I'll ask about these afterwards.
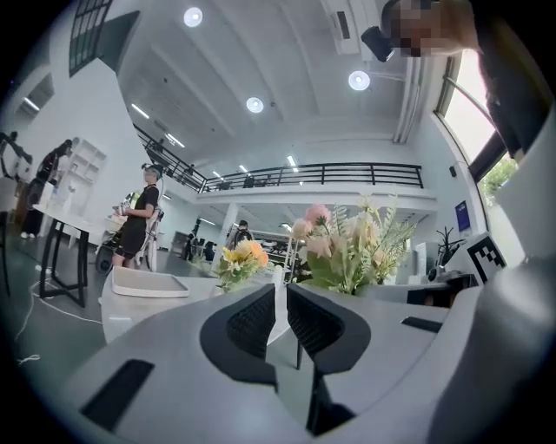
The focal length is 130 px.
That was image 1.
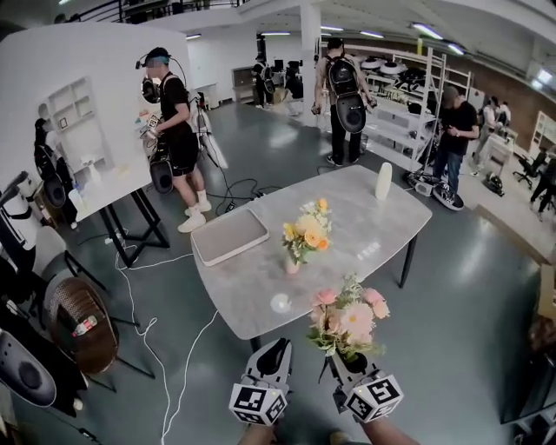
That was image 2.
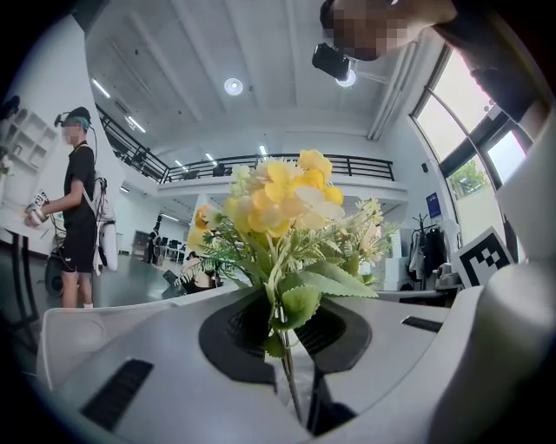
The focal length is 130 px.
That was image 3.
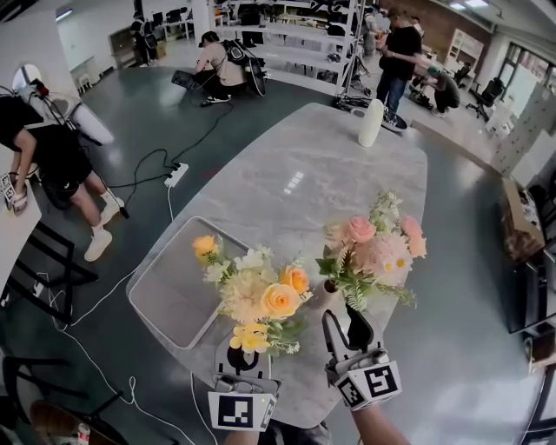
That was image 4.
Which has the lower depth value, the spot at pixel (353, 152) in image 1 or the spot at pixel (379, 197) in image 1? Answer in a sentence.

The spot at pixel (379, 197) in image 1 is the nearer one.

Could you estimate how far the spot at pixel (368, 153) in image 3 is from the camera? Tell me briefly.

Somewhere near 3.11 m.

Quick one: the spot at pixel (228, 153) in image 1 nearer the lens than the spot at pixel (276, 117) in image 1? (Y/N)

N

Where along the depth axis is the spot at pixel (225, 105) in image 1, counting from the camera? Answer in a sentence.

It's 3.93 m away.

